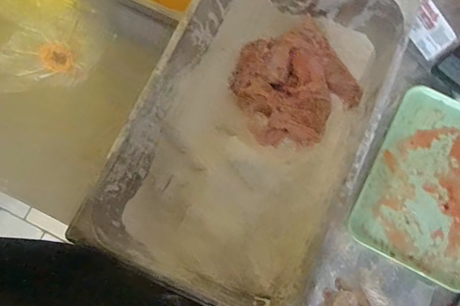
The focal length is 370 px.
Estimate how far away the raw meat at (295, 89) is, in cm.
63.0
